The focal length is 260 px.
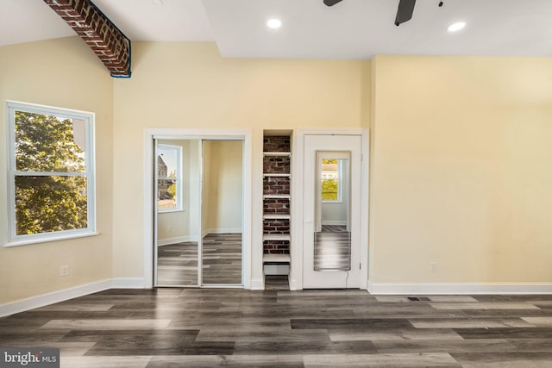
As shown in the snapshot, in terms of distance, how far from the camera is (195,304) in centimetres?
300

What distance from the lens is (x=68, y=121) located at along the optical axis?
3176 mm

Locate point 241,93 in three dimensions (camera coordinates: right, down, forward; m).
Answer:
(-0.47, -1.21, 3.42)

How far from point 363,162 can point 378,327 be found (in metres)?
1.92

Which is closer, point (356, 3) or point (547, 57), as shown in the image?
point (356, 3)

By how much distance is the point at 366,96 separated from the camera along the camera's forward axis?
11.2 feet

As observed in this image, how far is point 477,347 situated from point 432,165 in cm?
199

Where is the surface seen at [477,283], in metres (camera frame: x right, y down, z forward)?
(2.62, 1.29, 3.34)

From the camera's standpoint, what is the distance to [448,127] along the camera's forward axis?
10.8 ft

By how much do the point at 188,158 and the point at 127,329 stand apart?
6.67ft

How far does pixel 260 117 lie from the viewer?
3422 mm

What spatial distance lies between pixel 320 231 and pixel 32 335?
124 inches

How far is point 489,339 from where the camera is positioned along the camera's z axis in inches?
93.9

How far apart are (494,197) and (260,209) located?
9.97ft

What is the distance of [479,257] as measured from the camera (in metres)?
3.32

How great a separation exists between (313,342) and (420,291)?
1.82m

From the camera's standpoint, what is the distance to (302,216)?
135 inches

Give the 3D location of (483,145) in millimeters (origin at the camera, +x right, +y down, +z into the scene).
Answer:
(2676, -501, 3305)

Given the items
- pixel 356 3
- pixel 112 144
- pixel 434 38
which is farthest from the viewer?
pixel 112 144

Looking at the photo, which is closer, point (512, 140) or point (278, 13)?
point (278, 13)

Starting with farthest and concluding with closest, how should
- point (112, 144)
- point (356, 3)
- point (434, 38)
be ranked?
point (112, 144) → point (434, 38) → point (356, 3)

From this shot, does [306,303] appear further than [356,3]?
Yes

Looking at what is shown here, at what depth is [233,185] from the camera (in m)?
3.52
